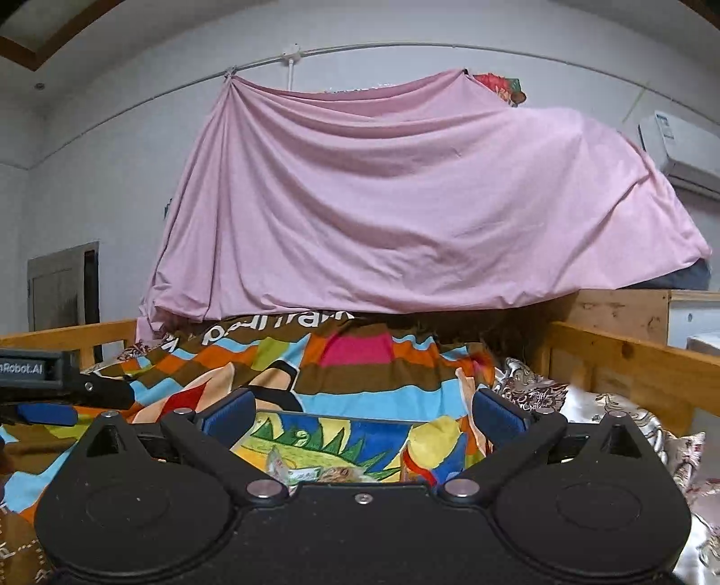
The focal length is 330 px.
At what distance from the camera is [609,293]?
0.46 m

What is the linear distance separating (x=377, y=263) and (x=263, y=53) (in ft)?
3.80

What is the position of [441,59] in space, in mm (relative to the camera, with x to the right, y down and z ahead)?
(302, -988, 1031)

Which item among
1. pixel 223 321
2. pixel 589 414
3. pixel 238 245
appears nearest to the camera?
pixel 589 414

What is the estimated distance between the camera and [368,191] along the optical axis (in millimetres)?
798

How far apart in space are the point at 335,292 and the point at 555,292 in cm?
48.8

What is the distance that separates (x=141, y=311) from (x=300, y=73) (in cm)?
108.3

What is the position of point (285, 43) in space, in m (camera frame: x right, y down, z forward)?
(-0.340, -1.143, 1.082)

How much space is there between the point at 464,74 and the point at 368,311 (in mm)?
996

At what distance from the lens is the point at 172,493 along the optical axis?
47 millimetres

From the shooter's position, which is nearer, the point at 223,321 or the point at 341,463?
the point at 341,463

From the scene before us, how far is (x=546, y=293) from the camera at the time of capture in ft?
1.96

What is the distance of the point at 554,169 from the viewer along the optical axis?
59.8cm

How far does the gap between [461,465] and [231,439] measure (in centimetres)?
34.4

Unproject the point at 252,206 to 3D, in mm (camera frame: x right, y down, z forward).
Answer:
(-348, -321, 972)

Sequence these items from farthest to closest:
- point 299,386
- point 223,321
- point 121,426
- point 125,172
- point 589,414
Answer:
point 125,172 → point 223,321 → point 299,386 → point 589,414 → point 121,426

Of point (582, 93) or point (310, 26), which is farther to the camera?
point (310, 26)

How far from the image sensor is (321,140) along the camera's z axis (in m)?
0.87

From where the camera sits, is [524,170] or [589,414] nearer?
[589,414]

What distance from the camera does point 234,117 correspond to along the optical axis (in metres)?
1.05

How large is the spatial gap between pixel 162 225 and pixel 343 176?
85.3 centimetres

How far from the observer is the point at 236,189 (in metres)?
1.00

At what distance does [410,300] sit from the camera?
71.5cm
